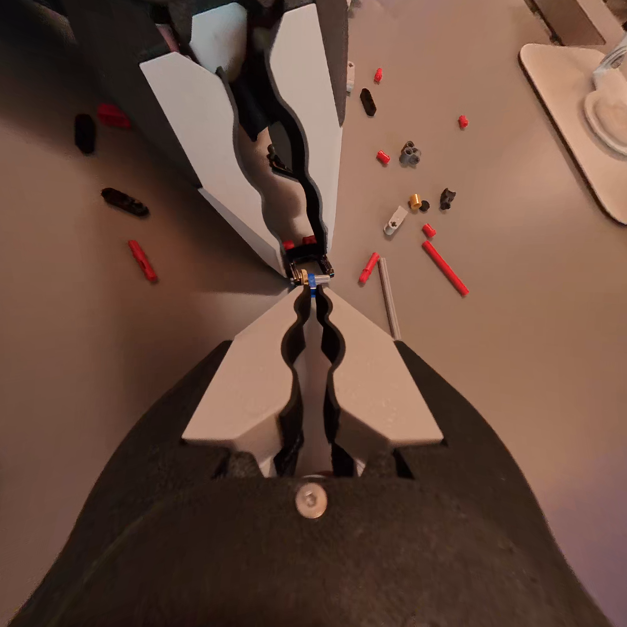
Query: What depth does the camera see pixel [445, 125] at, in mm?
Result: 236
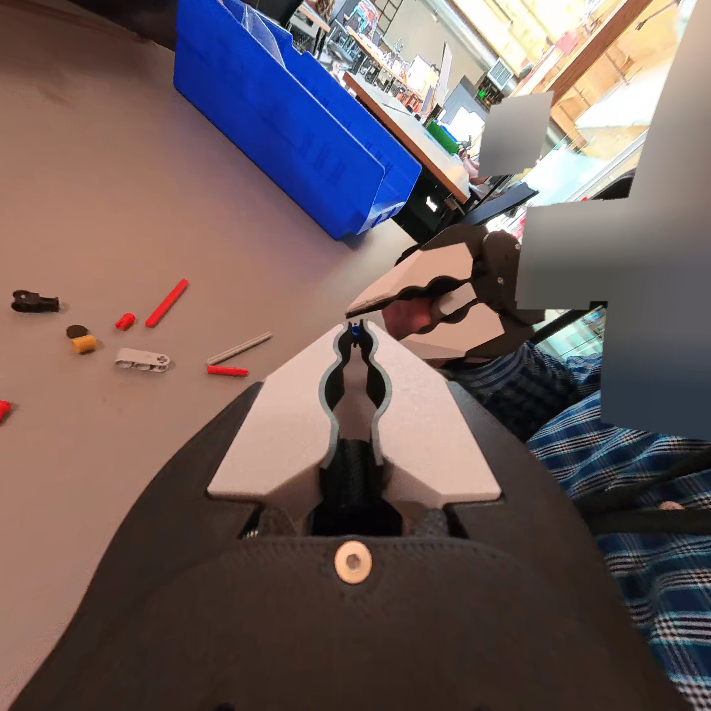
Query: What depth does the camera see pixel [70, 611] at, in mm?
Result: 105
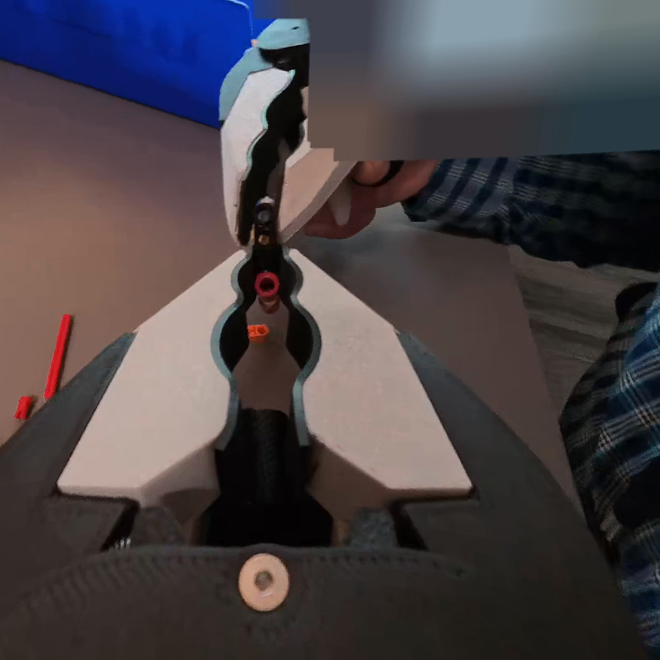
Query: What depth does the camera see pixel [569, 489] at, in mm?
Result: 251
